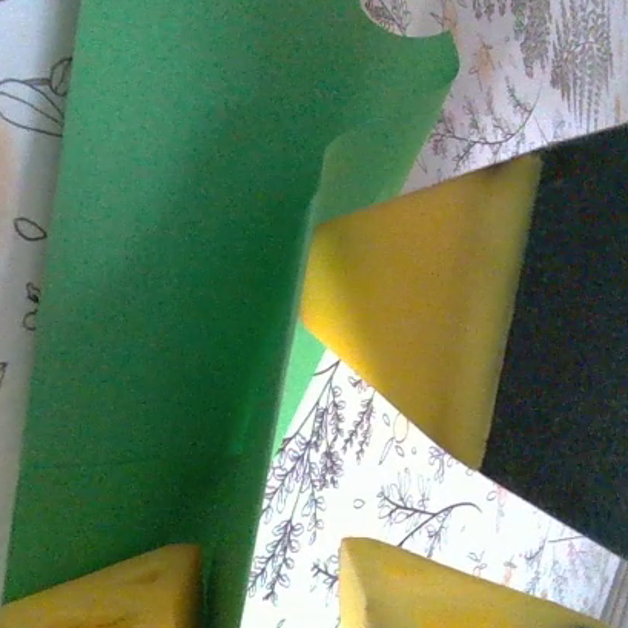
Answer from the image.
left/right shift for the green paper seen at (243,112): 5 millimeters to the left.
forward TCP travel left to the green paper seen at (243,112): 46 millimeters.
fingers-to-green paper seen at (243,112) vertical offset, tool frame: 64 millimeters up.
